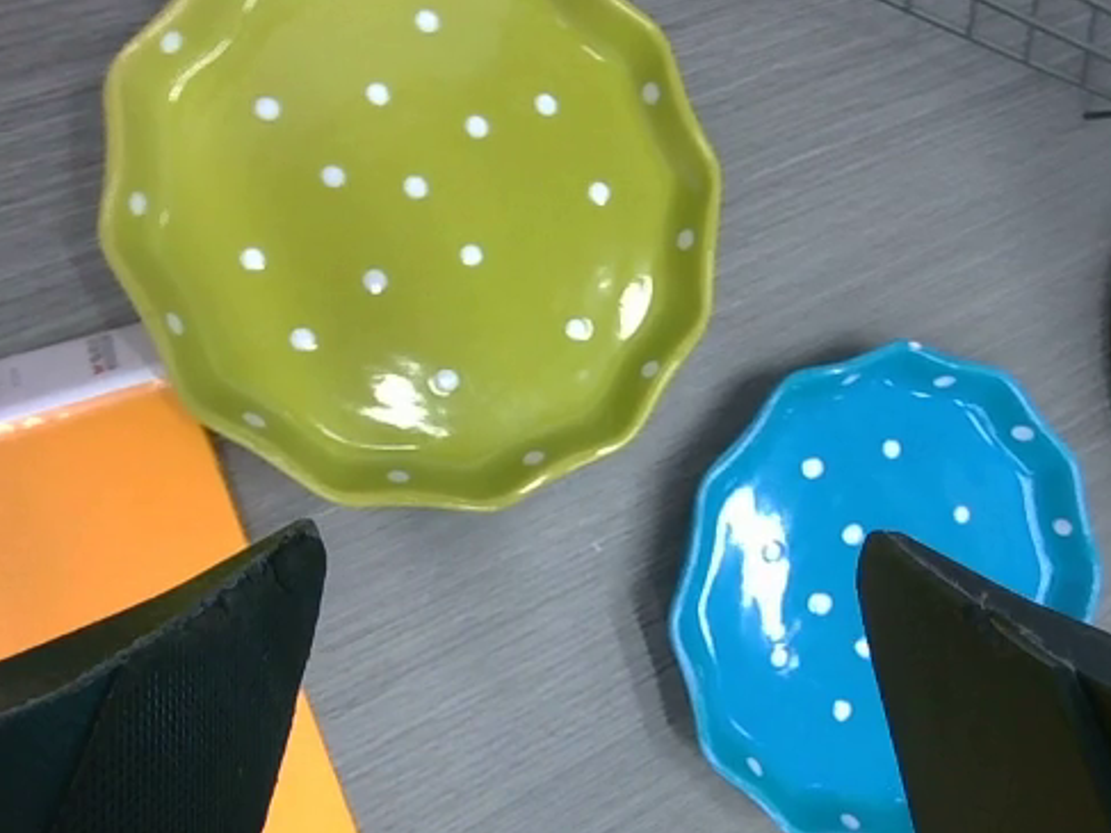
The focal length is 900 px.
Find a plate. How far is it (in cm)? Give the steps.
Location: (411, 208)
Edges: (151, 329), (673, 62)
Apparent size = sqrt((673 - 151)^2 + (329 - 62)^2) = 586 px
True size ≈ 18.9 cm
Distance from the camera = focal length * true size / apparent size = 900 * 18.9 / 586 = 29.0 cm
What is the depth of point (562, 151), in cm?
31.2
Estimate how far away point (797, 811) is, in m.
0.335
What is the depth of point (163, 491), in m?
0.270
